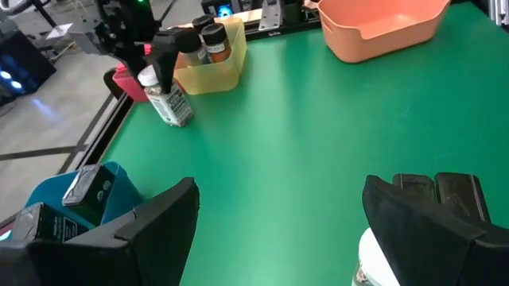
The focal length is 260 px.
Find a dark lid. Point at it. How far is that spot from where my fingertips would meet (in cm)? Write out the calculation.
Where the fingertips would meet: pixel (280, 190), depth ≈ 11.0 cm
Dark lid: pixel (215, 31), depth ≈ 45.7 cm
Ahead = object depth − fingertip depth = 45.7 − 11.0 = 34.7 cm
Right of the fingertips ≈ -8.5 cm
Down from the fingertips ≈ -22.2 cm
Straight-line distance = √(ahead² + right² + down²) = √(34.7² + (-8.5)² + (-22.2)²) = 42.1 cm
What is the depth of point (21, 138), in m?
2.190
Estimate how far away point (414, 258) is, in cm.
7.6
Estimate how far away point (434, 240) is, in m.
0.068
